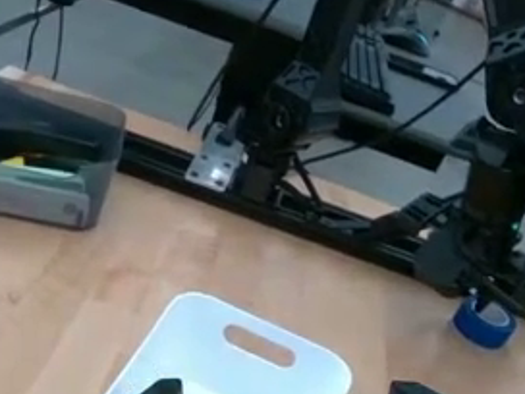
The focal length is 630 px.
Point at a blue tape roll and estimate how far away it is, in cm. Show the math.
Location: (487, 319)
Edge pixels: (460, 306), (506, 338)
Size in pixels = sqrt((506 - 460)**2 + (338 - 306)**2) = 56 px
Physical size ~ 5.8 cm
Depth = focal length * physical size / size in pixels = 630 * 5.8 / 56 = 65.2 cm
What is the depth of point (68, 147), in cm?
63.1
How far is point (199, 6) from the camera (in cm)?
97.0
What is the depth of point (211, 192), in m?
0.74
